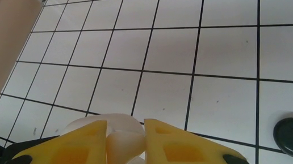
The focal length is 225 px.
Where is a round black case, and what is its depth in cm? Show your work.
Location: (290, 136)
Edges: (288, 118), (288, 154)
Size in pixels = 154 - 118 = 36 px
Actual size ≈ 4.5 cm
Depth = focal length * actual size / size in pixels = 225 * 4.5 / 36 = 28.1 cm
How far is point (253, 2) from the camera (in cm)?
41.2
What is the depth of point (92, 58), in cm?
52.5
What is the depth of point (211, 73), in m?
0.385
